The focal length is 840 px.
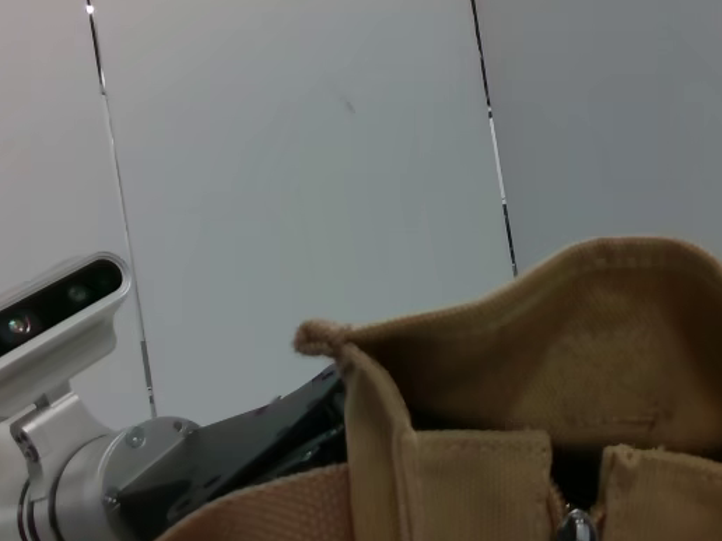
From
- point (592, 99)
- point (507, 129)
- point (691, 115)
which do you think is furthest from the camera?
point (507, 129)

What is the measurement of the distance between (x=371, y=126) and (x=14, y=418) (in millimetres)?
597

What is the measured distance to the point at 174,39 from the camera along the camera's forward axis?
0.783 metres

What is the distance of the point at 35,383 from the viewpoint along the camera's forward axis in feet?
1.022

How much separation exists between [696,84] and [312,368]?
0.430 m

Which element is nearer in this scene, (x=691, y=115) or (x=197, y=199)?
(x=691, y=115)

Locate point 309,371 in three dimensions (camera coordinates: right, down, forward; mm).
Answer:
(-50, 98, 830)

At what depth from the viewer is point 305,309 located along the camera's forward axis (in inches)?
32.65

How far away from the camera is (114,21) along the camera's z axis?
30.05 inches

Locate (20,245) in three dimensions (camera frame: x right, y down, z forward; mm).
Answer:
(-284, -21, 727)

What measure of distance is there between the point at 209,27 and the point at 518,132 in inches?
12.84

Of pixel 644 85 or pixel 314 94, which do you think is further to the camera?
pixel 314 94

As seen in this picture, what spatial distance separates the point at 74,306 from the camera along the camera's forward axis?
31.9cm

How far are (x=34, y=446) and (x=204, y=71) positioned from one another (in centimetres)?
54.6

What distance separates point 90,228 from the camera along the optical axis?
0.750 m

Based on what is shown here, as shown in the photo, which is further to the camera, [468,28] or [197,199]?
[468,28]

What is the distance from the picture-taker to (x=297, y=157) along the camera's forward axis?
829 mm

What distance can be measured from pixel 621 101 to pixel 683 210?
11.7cm

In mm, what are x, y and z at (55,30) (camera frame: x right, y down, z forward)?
(-261, -206, 741)

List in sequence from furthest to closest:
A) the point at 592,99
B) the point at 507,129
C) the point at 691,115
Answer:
the point at 507,129 → the point at 592,99 → the point at 691,115

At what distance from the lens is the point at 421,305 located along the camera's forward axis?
880mm

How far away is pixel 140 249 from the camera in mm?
768

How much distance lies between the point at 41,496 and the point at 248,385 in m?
0.503
